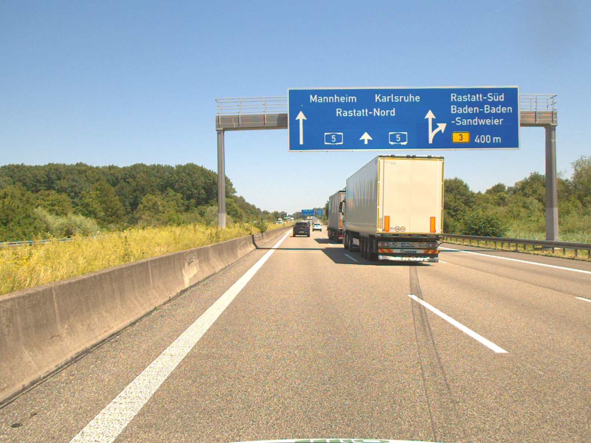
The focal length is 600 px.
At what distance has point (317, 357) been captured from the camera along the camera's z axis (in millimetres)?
6829

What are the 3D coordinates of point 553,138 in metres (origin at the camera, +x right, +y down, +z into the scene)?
(15.24, -4.69, 34.80)

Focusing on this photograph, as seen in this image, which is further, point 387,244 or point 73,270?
point 387,244

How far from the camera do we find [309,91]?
34.7 metres

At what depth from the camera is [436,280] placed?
16.5 metres

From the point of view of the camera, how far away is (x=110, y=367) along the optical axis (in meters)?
6.34

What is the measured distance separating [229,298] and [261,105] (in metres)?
24.2

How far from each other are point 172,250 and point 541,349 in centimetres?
862

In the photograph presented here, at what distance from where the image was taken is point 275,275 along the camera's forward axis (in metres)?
17.6

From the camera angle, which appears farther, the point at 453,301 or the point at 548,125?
the point at 548,125

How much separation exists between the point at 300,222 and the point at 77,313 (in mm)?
60608

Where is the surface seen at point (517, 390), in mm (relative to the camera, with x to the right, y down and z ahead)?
(2080, 1514, 5546)

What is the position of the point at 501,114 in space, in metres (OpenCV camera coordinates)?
(12.03, -5.98, 34.48)

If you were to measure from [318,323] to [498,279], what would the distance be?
9.58 metres

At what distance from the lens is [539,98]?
35771 mm

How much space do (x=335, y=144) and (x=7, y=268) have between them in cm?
2886

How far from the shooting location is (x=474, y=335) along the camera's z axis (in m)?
8.28

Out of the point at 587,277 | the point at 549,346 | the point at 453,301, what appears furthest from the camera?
the point at 587,277

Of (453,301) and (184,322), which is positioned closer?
(184,322)

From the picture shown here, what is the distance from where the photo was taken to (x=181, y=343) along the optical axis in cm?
761

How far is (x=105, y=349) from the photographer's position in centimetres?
727

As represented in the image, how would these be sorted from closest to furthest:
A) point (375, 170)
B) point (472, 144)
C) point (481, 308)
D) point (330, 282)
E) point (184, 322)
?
point (184, 322), point (481, 308), point (330, 282), point (375, 170), point (472, 144)

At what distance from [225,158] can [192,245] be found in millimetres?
19650
